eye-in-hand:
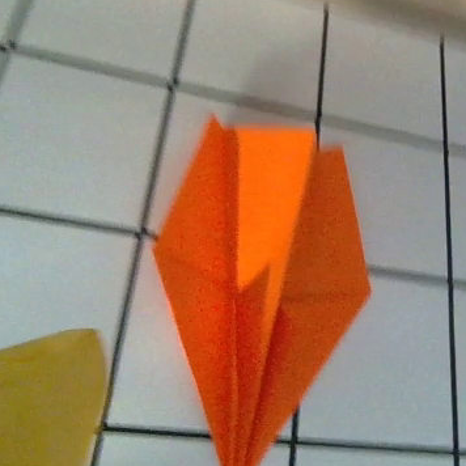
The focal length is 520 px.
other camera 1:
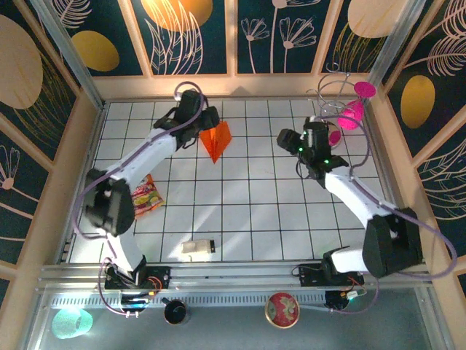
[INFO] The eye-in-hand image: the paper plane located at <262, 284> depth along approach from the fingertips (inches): 6.0
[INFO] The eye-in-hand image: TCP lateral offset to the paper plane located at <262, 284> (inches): left: 0.9
